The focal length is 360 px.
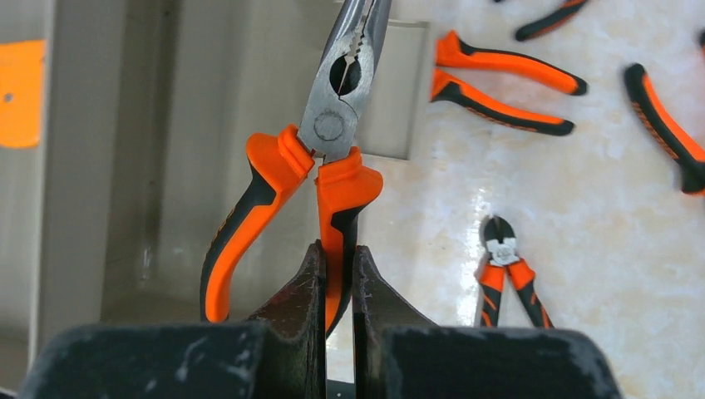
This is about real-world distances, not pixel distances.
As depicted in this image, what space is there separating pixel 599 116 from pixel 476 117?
0.102 m

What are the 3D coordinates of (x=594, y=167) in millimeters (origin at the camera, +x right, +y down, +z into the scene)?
(207, -30, 305)

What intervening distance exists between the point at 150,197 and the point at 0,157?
13.7 cm

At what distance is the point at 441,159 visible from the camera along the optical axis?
1.053 ft

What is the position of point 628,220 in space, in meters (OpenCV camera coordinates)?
(0.237, 0.016, 0.304)

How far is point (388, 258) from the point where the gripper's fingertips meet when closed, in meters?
0.190

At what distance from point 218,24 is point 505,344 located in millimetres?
373

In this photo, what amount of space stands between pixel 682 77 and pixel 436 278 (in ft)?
0.861

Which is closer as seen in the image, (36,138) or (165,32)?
(36,138)

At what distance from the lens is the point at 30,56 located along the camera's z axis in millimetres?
192

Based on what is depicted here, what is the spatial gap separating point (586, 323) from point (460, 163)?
18.0cm

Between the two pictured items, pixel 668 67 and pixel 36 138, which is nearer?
pixel 36 138

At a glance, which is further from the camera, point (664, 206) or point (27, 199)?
point (664, 206)

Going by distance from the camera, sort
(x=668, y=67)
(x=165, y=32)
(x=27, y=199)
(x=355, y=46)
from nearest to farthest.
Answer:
(x=355, y=46)
(x=27, y=199)
(x=668, y=67)
(x=165, y=32)

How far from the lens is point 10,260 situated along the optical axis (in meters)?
0.225

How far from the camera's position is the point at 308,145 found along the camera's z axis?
0.110 meters

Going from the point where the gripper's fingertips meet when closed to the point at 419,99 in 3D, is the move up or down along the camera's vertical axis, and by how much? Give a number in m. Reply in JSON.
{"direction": "up", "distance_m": 0.085}

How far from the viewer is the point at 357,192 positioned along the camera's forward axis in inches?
4.53

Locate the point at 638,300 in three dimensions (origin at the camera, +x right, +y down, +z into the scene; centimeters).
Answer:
(24.7, 8.5, 30.8)

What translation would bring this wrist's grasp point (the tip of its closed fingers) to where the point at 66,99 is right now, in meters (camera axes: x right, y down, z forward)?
(-0.142, -0.073, 0.031)

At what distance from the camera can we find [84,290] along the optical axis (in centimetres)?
21.2

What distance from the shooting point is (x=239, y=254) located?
12.7 cm

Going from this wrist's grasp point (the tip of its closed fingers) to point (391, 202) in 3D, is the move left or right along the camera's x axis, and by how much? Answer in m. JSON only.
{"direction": "right", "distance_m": 0.039}

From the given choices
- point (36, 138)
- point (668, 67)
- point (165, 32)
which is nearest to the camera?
point (36, 138)

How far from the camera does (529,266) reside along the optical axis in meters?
0.317

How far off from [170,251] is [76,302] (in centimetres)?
15.0

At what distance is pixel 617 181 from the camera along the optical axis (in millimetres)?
303
